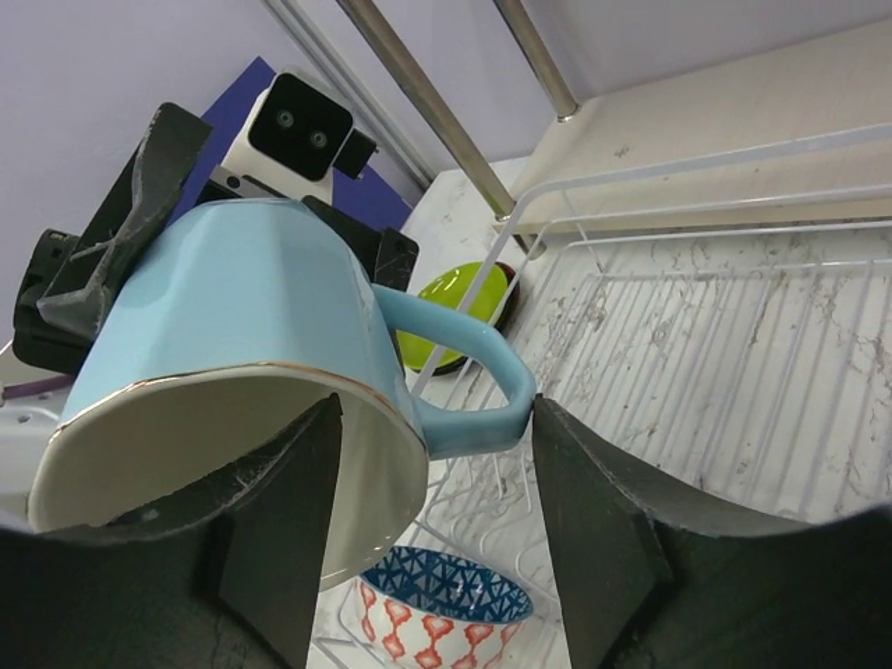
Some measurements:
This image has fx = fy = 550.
**Question:** Which direction, left or right, would you tug the light blue cup to get it farther from the middle of the image?
**Answer:** left

**Question:** Pushing the light blue cup rightward: does that bring it nearer the image centre?
**Answer:** yes

